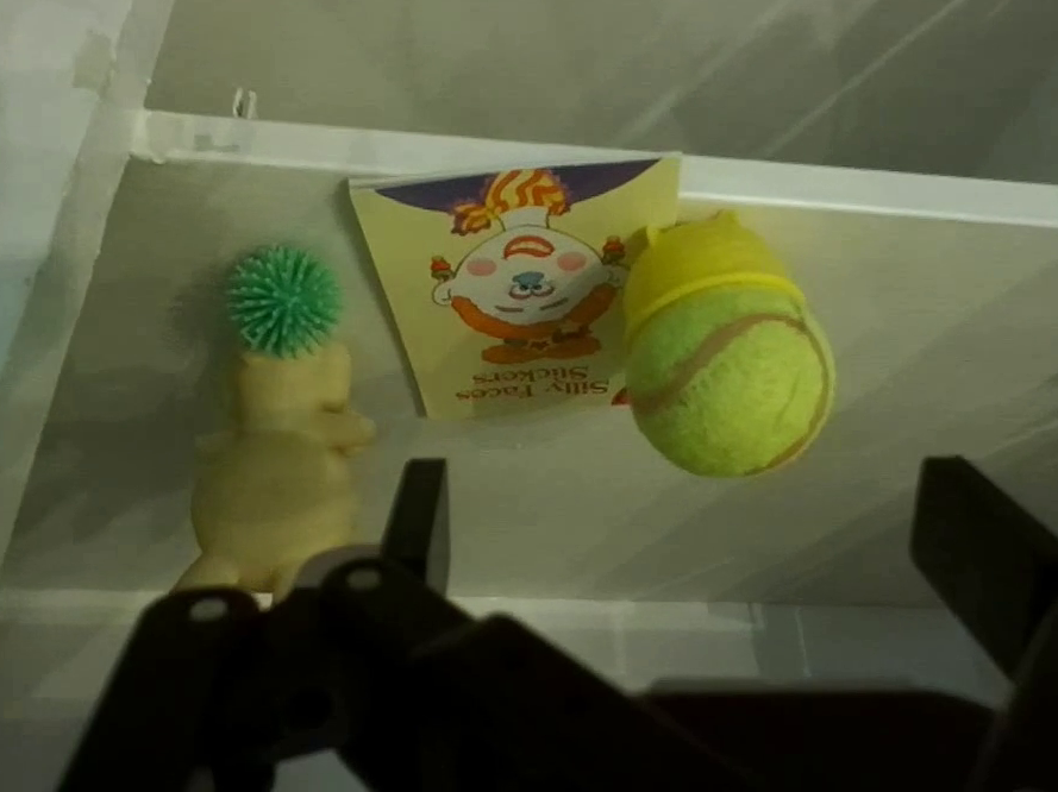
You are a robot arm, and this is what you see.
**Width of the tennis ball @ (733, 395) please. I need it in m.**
Approx. 0.061 m

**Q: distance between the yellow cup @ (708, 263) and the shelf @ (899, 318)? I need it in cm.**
Approx. 11.9 cm

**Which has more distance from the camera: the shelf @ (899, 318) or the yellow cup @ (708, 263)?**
The shelf

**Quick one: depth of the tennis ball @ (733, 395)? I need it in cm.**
Approx. 24.9 cm

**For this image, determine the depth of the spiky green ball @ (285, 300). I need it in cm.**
Approx. 27.8 cm

